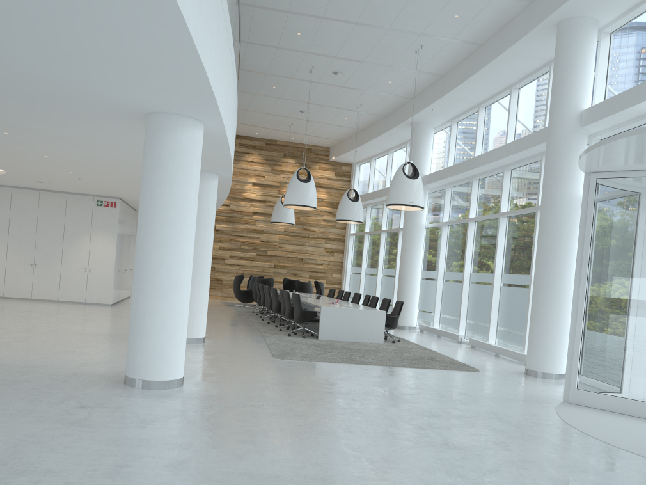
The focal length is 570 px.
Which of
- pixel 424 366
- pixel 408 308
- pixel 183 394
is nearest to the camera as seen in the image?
pixel 183 394

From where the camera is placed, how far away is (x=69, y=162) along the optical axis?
34.8 feet

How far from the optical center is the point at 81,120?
7186 millimetres

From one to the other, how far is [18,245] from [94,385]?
11.2 meters

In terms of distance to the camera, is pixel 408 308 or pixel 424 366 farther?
pixel 408 308

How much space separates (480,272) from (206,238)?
284 inches

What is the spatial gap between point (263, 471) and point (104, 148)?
655cm

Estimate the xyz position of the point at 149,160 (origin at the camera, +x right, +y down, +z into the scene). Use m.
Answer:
(-1.95, -0.92, 6.45)

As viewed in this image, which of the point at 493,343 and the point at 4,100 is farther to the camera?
the point at 493,343

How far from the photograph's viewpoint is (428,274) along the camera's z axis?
17159 mm

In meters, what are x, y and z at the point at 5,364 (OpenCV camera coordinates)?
(-3.94, 1.51, 6.95)

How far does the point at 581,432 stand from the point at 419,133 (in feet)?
40.0

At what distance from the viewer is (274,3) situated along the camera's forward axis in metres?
11.6

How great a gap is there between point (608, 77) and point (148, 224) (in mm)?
8284

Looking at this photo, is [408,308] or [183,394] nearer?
[183,394]

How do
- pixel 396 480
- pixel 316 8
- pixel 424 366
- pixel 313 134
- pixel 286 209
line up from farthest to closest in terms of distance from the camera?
pixel 313 134, pixel 286 209, pixel 316 8, pixel 424 366, pixel 396 480

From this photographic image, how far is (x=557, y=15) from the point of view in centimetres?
990

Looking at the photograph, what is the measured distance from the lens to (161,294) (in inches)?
249

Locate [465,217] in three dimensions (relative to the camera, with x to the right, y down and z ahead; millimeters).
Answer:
(3824, -669, 15256)

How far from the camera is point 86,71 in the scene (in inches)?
207

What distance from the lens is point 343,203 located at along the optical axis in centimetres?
1742

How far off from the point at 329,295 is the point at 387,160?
5709 millimetres

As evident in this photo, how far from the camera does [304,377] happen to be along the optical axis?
7.76 m
